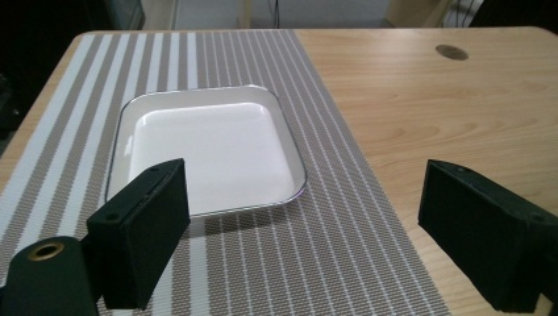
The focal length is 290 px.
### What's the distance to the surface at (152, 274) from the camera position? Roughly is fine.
7cm

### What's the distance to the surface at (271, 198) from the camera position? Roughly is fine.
23cm

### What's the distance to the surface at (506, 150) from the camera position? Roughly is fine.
30cm

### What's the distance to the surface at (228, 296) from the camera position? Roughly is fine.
18cm

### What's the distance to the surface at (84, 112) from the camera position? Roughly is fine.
28cm

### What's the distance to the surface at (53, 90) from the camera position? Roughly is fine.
30cm

